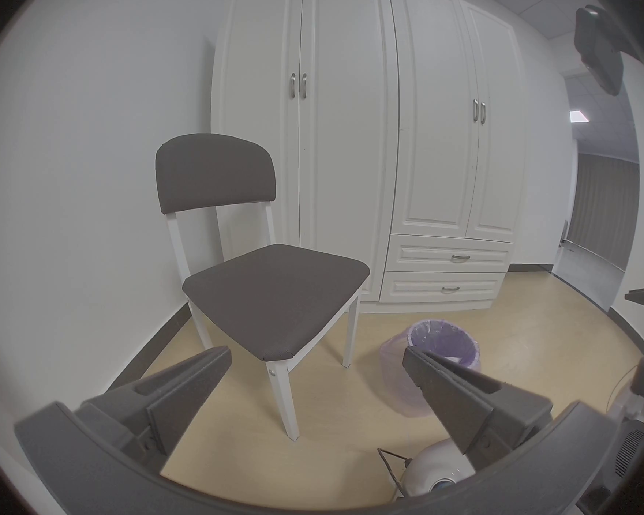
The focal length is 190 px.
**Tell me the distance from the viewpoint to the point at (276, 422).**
The depth is 46.1 cm.

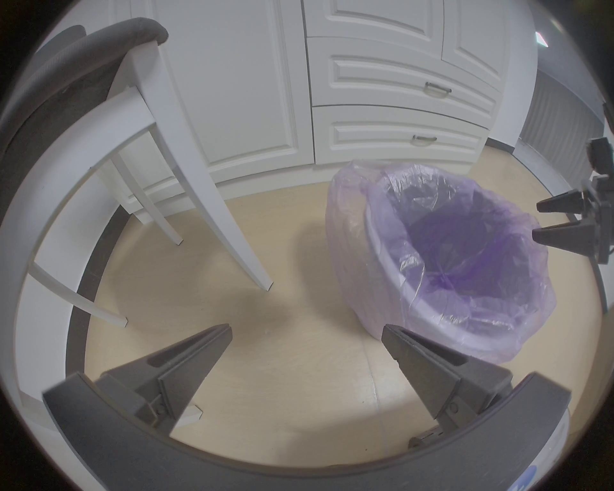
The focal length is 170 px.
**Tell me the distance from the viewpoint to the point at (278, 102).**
The depth is 33.8 cm.

